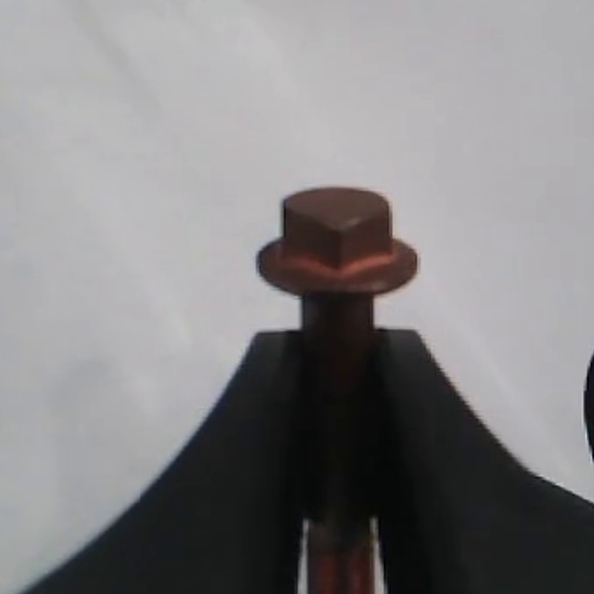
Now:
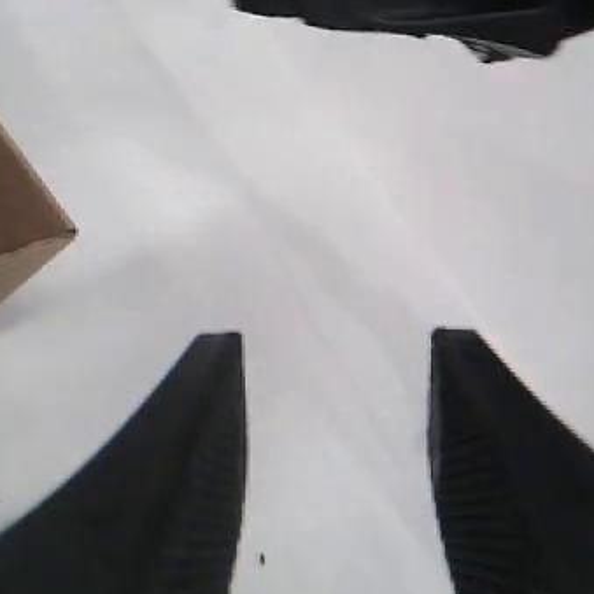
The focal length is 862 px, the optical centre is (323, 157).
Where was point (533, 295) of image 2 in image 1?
[550, 336]
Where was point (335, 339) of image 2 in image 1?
hidden
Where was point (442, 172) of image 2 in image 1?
[451, 198]
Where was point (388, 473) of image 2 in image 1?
hidden
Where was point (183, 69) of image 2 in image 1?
[156, 69]
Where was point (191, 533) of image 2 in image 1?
on the gripper
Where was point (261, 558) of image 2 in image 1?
hidden
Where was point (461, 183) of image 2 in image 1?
[472, 210]
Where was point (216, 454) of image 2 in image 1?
on the gripper
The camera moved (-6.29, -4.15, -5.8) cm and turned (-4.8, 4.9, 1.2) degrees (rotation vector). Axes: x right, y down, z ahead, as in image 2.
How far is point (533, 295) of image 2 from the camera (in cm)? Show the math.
Match in image 1: (550, 336)
Lens distortion: small
Without the rotation = (550, 336) rotated by (4.8, -4.9, -1.2) degrees = (473, 255)
Parallax in x = 473 - 533 = -60 px
Pixels from centre = 473 - 323 = 150 px
Depth = (focal length × move right - pixels from centre × move ahead) / parallax = (862 × (-6.29) - 150 × (-5.8)) / (-60) = (-5421.98 - (-870)) / (-60) = -4551.98 / (-60) = 75.9 cm
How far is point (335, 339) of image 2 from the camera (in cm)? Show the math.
Match in image 1: hidden, so can't triangulate
Depth ≈ 53.6 cm
